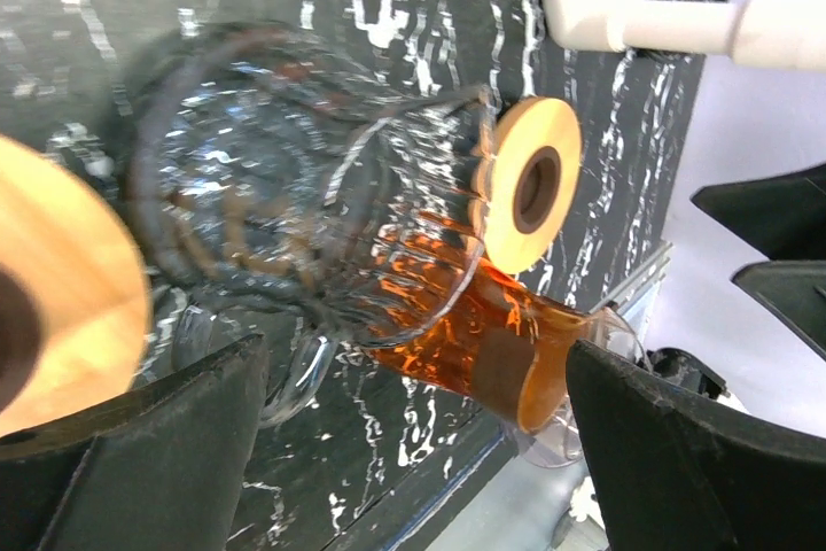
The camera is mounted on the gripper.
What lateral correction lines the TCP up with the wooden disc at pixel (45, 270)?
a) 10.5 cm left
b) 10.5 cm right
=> a) 10.5 cm left
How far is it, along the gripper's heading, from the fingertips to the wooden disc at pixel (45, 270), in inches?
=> 0.4 in
